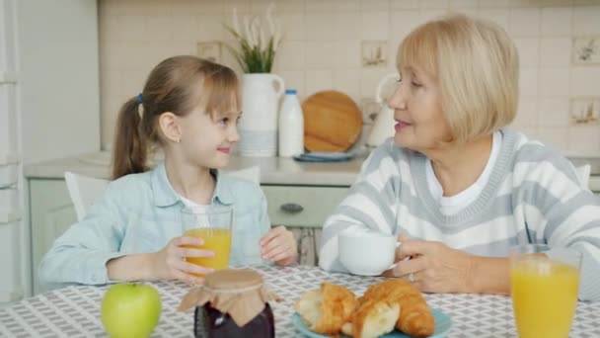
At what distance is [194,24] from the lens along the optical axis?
2996 mm

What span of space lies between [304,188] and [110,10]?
1.19 meters

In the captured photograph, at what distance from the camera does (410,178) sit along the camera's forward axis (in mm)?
1635

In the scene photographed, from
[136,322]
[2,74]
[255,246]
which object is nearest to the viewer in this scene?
[136,322]

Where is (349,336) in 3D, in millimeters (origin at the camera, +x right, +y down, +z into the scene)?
(65, 218, 1011)

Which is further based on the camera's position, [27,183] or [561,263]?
[27,183]

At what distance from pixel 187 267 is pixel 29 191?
1.49 m

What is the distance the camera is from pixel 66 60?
283cm

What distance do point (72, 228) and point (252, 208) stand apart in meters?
0.43

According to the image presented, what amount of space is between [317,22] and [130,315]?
2051mm

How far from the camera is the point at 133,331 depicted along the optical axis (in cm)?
103

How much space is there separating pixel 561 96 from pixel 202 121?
154cm

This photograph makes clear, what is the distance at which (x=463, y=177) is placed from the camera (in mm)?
1589

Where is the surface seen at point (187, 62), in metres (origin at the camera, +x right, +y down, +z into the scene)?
(-0.26, -0.24, 1.76)

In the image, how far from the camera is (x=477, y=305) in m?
1.23

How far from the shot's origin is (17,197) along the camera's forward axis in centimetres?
255

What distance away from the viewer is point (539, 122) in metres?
2.80

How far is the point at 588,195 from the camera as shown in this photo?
1.45 m

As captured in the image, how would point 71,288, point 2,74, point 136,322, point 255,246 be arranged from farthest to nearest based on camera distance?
point 2,74 > point 255,246 > point 71,288 > point 136,322

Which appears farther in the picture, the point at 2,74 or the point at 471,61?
the point at 2,74

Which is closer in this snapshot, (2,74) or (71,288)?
(71,288)

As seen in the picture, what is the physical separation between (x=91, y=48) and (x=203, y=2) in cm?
47

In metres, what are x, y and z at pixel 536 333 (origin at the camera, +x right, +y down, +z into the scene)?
(0.31, 0.22, 1.03)
